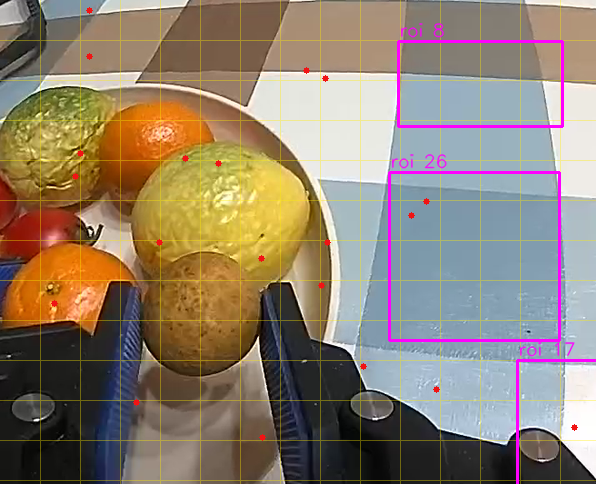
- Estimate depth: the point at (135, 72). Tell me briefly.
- Estimated at 28.4 centimeters.
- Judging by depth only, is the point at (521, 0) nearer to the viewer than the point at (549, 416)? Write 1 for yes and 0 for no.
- 0
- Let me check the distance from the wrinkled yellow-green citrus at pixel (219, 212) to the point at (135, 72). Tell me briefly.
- About 16.5 centimeters, straight-line.
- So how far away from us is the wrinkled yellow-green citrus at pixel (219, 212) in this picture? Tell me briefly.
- Looks like 15.7 centimeters.
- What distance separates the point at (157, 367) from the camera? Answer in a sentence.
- The point at (157, 367) sits about 17.6 centimeters away.
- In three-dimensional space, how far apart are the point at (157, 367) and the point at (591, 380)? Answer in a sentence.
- I'd say 13.9 centimeters.
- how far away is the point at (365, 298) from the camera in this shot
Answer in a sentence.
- The camera is 18.4 centimeters from the point at (365, 298).
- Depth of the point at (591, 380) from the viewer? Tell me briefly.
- About 15.3 centimeters from the camera.
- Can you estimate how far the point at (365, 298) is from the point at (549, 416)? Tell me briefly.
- Around 7.3 centimeters.
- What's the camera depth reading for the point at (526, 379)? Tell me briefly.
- About 15.8 centimeters.
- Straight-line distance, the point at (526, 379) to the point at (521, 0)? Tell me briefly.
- ~20.9 centimeters
